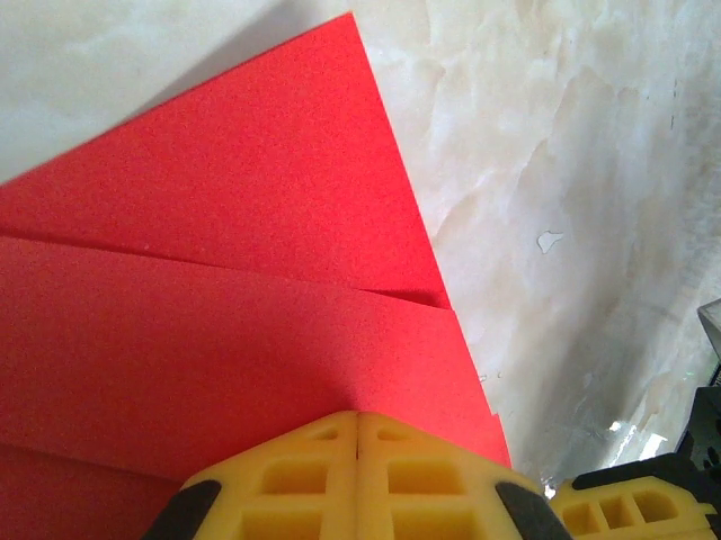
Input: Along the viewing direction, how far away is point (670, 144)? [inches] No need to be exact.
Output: I'd say 8 inches.
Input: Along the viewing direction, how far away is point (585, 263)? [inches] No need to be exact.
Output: I'd say 6 inches.
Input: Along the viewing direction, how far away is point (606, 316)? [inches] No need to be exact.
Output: I'd say 7 inches.
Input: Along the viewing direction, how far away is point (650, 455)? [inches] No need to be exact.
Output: I'd say 10 inches.
